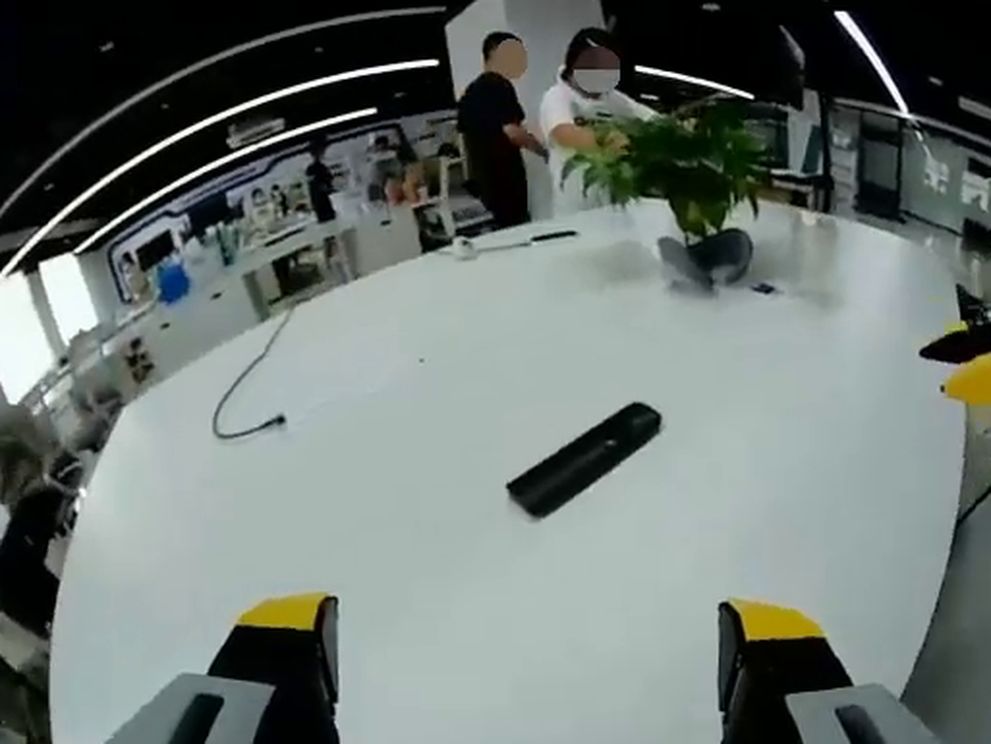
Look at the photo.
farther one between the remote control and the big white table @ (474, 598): The remote control.
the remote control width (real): 40 mm.
